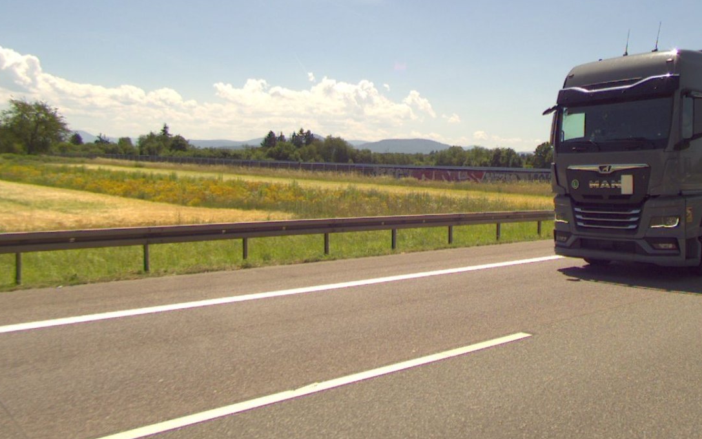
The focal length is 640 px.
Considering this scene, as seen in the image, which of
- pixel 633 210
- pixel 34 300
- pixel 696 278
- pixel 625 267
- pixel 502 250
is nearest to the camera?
pixel 34 300

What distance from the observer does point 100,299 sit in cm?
890

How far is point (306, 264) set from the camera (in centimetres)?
1221

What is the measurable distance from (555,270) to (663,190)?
218 centimetres

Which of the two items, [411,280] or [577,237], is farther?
[577,237]

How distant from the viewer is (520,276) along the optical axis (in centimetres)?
1017

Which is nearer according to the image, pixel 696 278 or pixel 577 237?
pixel 696 278

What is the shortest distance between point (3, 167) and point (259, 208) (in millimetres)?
55499

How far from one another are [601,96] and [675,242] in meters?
2.71

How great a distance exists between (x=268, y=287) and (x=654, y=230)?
621 cm

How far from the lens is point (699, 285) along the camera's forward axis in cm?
907

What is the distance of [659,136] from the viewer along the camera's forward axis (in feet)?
32.9

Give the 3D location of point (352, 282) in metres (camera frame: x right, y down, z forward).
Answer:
(0.05, 0.93, 9.88)

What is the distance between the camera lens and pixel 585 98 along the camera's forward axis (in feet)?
36.6

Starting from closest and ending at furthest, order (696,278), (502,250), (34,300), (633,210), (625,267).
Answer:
1. (34,300)
2. (696,278)
3. (633,210)
4. (625,267)
5. (502,250)

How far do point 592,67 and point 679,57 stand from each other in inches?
65.8

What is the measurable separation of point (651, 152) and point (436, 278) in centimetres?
402

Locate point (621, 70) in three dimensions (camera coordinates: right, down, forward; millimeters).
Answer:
(4731, -2503, 10733)

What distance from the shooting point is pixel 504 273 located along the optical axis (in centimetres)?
1056

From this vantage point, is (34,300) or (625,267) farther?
(625,267)

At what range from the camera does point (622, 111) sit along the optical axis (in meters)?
12.5

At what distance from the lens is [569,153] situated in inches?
449

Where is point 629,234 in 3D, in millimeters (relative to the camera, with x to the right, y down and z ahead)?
(4676, 243, 10442)
